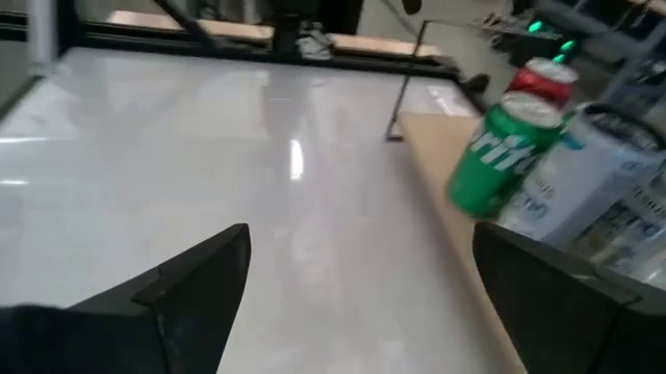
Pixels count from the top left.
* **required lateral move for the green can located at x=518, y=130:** right
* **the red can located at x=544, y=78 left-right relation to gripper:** right
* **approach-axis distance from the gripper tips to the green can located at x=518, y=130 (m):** 0.197
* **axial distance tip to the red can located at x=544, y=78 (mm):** 306
